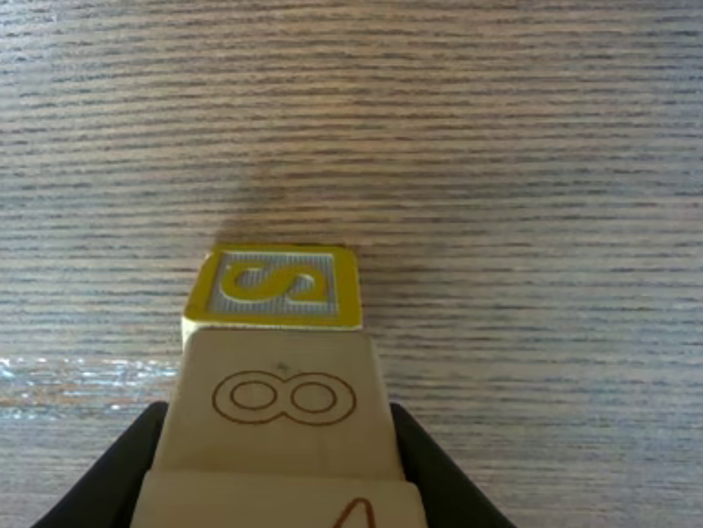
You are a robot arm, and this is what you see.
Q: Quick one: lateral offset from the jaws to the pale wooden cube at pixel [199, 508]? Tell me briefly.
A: Close to 0.8cm to the left.
